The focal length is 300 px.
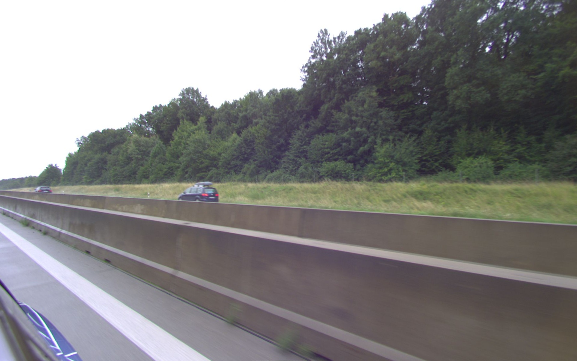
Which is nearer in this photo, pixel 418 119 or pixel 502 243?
pixel 502 243

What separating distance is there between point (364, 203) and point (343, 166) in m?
15.9

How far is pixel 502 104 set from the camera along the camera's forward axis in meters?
35.8

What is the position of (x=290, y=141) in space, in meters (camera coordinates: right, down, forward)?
(1.30, -7.17, 58.85)

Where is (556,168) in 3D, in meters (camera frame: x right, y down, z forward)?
(25.58, -1.05, 28.19)

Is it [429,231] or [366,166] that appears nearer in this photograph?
[429,231]

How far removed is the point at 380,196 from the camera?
27481mm

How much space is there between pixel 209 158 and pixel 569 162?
184 feet

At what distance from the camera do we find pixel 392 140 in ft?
151

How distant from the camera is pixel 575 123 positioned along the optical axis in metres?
36.1

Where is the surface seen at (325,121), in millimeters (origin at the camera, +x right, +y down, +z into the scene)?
(7241, -9889, 53107)

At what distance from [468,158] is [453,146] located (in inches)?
162

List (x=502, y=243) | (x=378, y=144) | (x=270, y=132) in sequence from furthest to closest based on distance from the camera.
1. (x=270, y=132)
2. (x=378, y=144)
3. (x=502, y=243)

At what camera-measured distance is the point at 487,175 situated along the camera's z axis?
32492mm

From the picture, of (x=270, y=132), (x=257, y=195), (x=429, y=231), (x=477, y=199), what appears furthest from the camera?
(x=270, y=132)

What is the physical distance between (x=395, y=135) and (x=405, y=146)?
5.03 metres

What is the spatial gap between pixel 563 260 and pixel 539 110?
163 feet

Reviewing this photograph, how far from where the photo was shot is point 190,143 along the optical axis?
6723 cm

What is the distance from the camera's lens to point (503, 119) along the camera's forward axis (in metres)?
36.5

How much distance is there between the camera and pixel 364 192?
2901 cm

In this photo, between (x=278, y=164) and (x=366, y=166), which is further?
(x=278, y=164)

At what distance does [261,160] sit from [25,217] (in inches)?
1799

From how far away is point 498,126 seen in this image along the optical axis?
123ft
